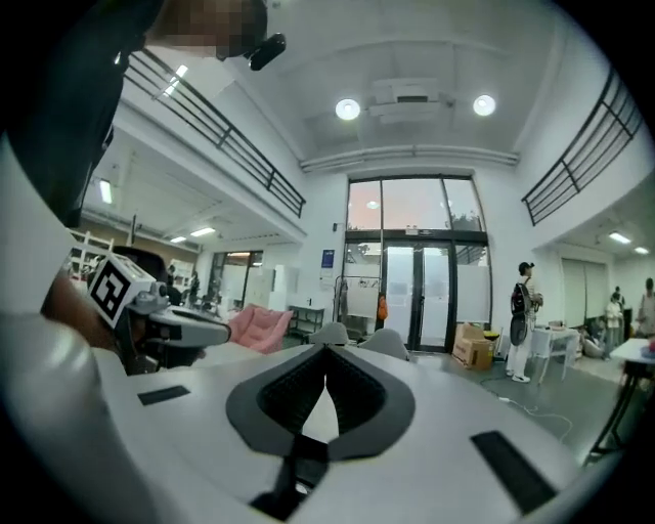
(1) The spot at pixel (265, 131) — depth in m? Return JSON.
Solution: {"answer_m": 2.75}
(2) Tell me how far it is between the spot at pixel (238, 230) and the spot at pixel (313, 181). Measure in m. Return JSON.
Solution: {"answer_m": 2.62}
(3) From this vantage point, how far off is the spot at pixel (376, 140) in m? Return JSON.
Solution: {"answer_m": 3.53}
(4) How far does the spot at pixel (299, 162) lie from the point of view of this shot in m? Return JSON.
Solution: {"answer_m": 4.02}
(5) does the spot at pixel (238, 230) sit closer to the lens than the spot at pixel (221, 288) does
Return JSON.
Solution: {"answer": true}
(6) Give the depth of the spot at pixel (313, 181) relative to the camera. Measure in m. Return JSON.
Solution: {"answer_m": 4.26}
